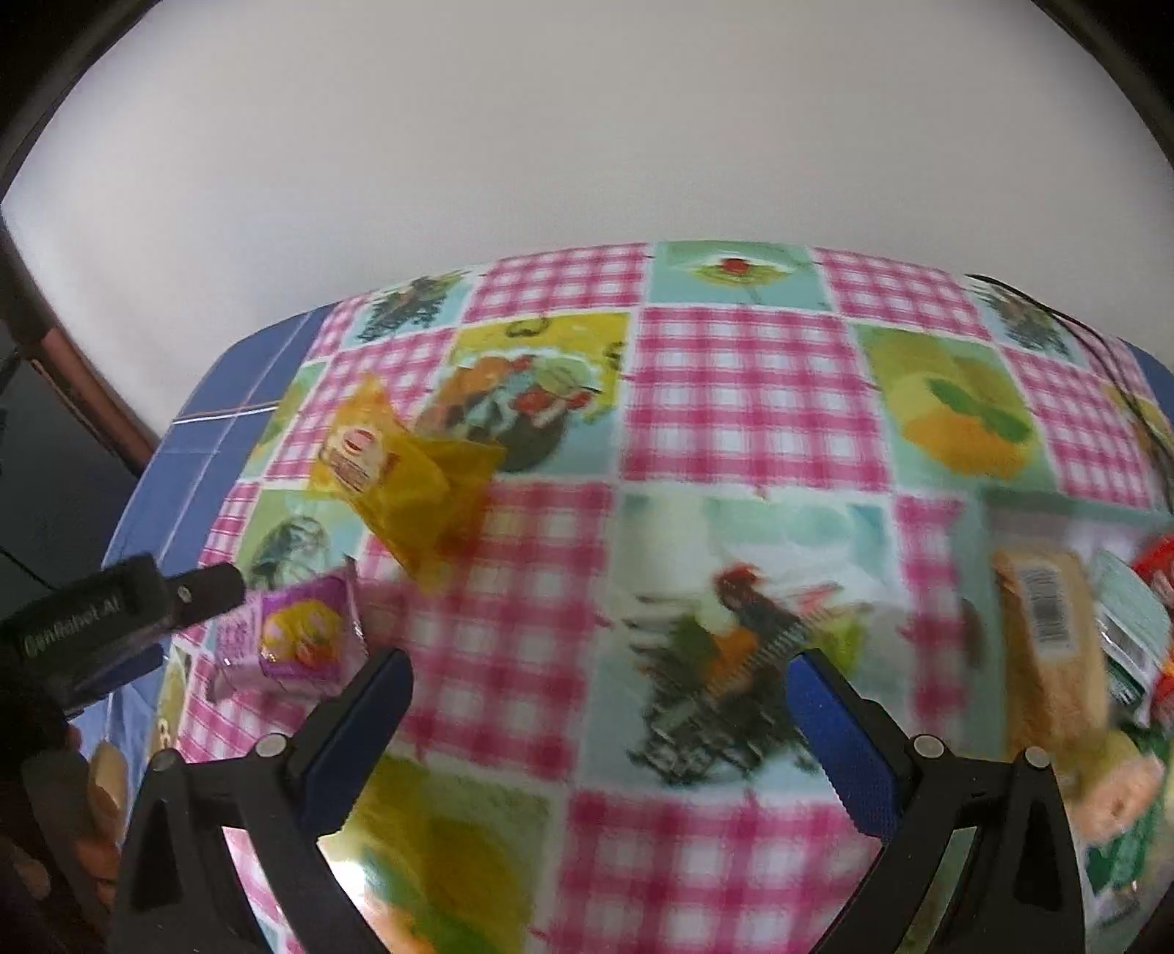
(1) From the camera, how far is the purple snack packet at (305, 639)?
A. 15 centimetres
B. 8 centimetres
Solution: A. 15 centimetres
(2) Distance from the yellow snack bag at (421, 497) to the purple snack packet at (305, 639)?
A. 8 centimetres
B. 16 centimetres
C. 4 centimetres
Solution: A. 8 centimetres
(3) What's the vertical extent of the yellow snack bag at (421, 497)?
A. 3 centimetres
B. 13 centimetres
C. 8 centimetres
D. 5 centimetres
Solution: D. 5 centimetres
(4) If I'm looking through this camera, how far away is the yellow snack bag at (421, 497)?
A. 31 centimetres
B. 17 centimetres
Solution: B. 17 centimetres
